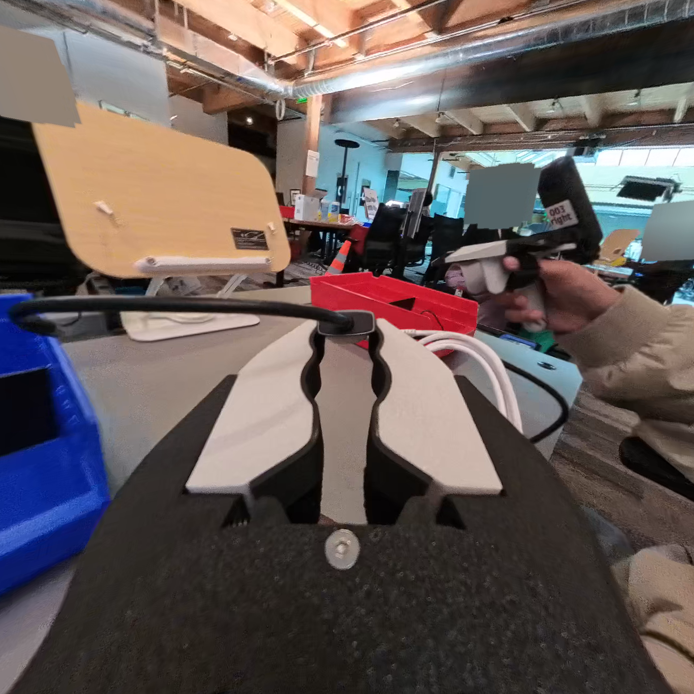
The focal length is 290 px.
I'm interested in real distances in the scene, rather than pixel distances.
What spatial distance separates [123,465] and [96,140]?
433 mm

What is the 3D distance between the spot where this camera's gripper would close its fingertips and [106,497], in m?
0.18

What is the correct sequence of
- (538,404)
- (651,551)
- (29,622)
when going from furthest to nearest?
(538,404), (651,551), (29,622)

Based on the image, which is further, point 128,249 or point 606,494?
point 606,494

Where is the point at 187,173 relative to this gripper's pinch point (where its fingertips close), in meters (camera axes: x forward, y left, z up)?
(0.335, 0.260, 0.275)

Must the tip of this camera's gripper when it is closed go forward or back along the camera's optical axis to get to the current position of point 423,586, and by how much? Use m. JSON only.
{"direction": "back", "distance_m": 0.098}

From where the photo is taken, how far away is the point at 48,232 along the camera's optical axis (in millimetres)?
1327

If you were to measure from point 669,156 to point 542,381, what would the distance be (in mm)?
7334

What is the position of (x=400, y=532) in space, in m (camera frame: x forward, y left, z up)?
(0.051, -0.009, -0.033)

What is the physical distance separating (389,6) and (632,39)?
9.306 ft

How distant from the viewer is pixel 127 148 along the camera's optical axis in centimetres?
42.2

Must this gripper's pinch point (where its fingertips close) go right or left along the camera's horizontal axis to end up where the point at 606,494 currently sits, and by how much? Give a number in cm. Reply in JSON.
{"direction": "right", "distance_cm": 107.9}

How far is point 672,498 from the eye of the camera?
1.23 m

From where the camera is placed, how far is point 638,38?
8.939 ft

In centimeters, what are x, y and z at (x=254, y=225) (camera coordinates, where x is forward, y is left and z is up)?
(55.4, 17.7, 23.1)

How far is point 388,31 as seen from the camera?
4.04 meters

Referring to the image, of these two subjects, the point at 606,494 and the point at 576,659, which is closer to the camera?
the point at 576,659

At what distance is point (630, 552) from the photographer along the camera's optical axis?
12.47 inches

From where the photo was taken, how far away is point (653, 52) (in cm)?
268.6

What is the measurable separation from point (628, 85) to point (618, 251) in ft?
7.52

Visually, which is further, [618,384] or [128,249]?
[128,249]

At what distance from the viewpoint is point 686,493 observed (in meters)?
0.31

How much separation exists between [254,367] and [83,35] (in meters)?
7.16

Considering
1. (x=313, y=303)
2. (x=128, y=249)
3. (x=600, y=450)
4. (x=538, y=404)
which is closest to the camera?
(x=128, y=249)

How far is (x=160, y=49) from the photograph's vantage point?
415.8cm

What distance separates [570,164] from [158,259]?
0.53 metres

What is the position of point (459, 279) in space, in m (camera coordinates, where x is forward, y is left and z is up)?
(2.144, -0.829, 0.496)
